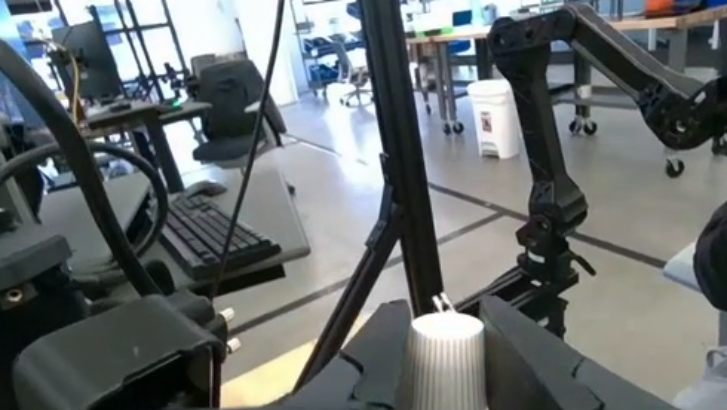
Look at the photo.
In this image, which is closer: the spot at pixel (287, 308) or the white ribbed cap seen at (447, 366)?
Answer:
white ribbed cap seen at (447, 366)
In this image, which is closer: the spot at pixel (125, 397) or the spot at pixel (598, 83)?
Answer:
spot at pixel (125, 397)
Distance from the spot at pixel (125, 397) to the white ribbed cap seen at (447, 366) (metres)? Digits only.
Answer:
0.11
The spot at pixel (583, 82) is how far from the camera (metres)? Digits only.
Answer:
3.59
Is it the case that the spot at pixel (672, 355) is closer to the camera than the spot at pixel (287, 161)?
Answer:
yes
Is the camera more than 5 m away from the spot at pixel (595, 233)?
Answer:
no
